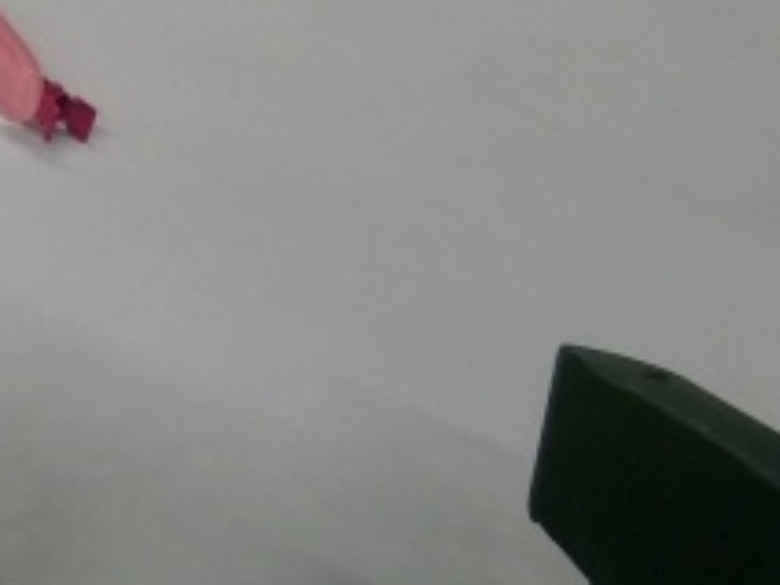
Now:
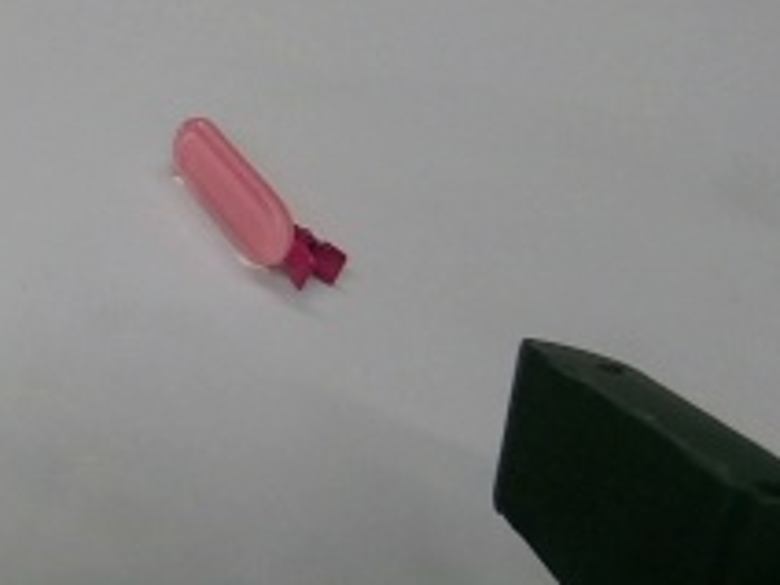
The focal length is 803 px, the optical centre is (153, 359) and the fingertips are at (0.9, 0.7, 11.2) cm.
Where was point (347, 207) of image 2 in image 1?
[112, 75]
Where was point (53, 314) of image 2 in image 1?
out of view
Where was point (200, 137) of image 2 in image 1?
out of view
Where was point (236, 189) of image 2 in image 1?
out of view
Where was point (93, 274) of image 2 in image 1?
out of view
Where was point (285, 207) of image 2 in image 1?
[35, 62]
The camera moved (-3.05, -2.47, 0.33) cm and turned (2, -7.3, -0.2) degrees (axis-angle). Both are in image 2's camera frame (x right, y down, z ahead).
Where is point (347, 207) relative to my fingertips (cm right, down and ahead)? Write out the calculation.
In image 1: (112, 75)
Lens distortion: small
With the camera's turn undone = (112, 75) rotated by (-2, 7.3, 0.2) degrees = (215, 106)
Parallax in x = 215 - 347 = -132 px
Pixels from centre = 215 - 153 = 62 px
Depth = (focal length * move right - pixels from centre * move ahead) / parallax = (803 * (-3.05) - 62 * 0.33) / (-132) = (-2449.15 - 20.46) / (-132) = -2469.61 / (-132) = 18.7 cm
Right of the camera = (x - centre x) * depth / focal length = (347 - 153) * 18.7 / 803 = 4.5 cm
Down from the camera = (y - centre y) * depth / focal length = (207 - 359) * 18.7 / 803 = -3.5 cm
Offset = (right, down, depth) - fingertips = (4.5, -3.5, 18.7) - (0.9, 0.7, 11.2) = (3.6, -4.2, 7.5) cm
Between the fingers? no
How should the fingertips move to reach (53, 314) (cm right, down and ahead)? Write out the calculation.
In image 1: out of view, so can't triangulate
Estimated depth ~ 16.8 cm
Right of the camera = (x - centre x) * depth / focal length = (53 - 153) * 16.8 / 803 = -2.1 cm
Down from the camera = (y - centre y) * depth / focal length = (314 - 359) * 16.8 / 803 = -0.9 cm
Offset = (right, down, depth) - fingertips = (-2.1, -0.9, 16.8) - (0.9, 0.7, 11.2) = (-3.0, -1.6, 5.6) cm
Between the fingers? no
